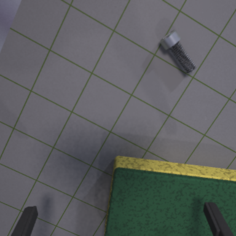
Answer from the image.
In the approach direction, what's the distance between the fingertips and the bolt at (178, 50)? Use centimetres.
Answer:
4.9
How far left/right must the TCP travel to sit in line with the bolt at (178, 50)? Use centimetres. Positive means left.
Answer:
-3.8
